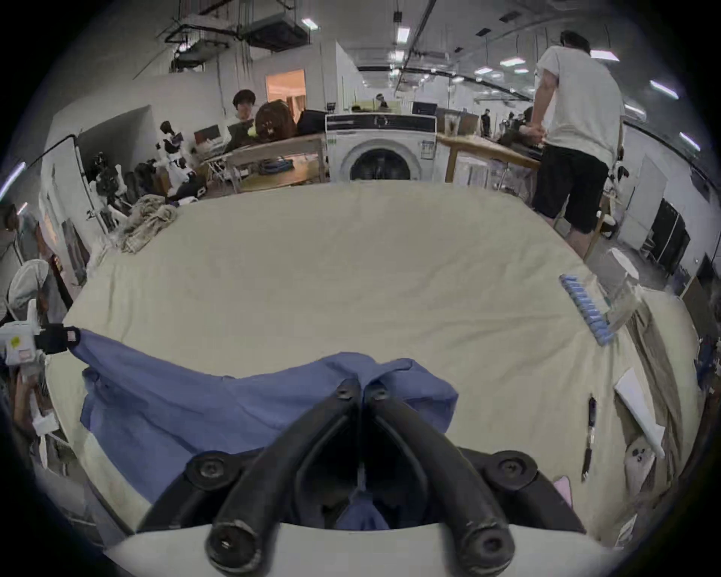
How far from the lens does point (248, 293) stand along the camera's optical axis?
354mm

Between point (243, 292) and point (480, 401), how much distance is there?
1.352 ft

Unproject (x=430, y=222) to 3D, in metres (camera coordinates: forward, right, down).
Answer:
(0.509, 0.178, -0.168)

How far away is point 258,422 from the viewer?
0.610 feet

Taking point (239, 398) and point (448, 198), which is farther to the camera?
point (448, 198)

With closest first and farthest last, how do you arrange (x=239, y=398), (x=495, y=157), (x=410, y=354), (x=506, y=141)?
1. (x=239, y=398)
2. (x=410, y=354)
3. (x=495, y=157)
4. (x=506, y=141)

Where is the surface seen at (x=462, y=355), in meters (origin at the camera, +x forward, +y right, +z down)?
(0.261, 0.138, 0.091)

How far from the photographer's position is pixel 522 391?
0.697 feet

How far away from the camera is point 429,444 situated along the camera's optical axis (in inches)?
2.33

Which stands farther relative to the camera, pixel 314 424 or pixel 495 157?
pixel 495 157

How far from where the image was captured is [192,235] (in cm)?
54.8

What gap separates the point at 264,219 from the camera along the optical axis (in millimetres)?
563

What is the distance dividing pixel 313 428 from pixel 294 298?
291 millimetres

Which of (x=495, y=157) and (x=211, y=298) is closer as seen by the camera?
(x=211, y=298)

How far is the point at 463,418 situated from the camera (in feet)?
0.666

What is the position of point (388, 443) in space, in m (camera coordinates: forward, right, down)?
(0.069, 0.011, 0.060)

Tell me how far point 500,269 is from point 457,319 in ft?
0.607

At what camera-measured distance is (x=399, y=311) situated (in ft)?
1.043

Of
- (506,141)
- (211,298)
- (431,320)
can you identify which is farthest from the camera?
(506,141)

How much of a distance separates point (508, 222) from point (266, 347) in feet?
2.299

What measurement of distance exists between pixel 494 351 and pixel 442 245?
0.256 metres

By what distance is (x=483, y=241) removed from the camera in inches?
17.75

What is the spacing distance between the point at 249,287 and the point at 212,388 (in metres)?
0.201
